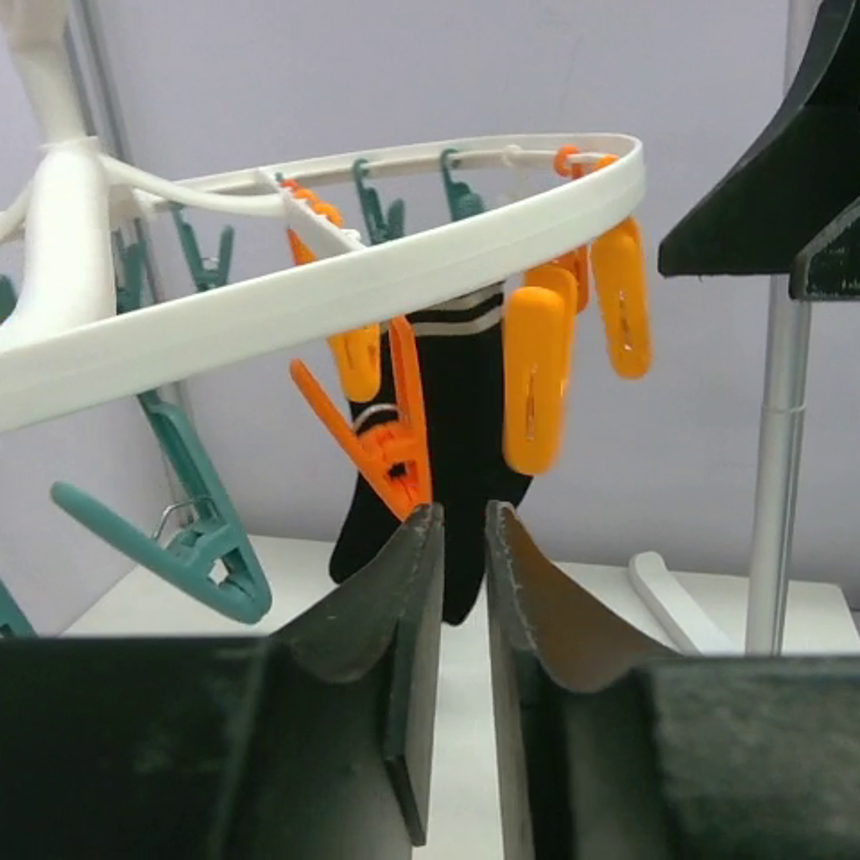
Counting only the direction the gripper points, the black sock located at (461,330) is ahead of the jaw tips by twenty-two centimetres.
